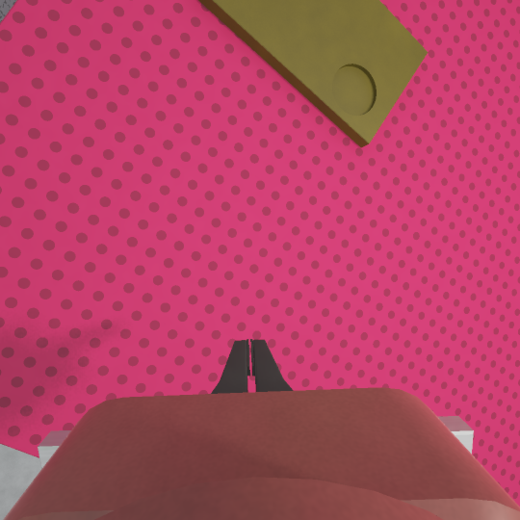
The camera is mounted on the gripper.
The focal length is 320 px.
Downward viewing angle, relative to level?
72 degrees

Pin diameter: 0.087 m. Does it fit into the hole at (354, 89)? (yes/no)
no

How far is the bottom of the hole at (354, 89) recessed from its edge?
0.004 m

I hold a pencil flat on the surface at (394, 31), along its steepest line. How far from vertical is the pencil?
90 degrees

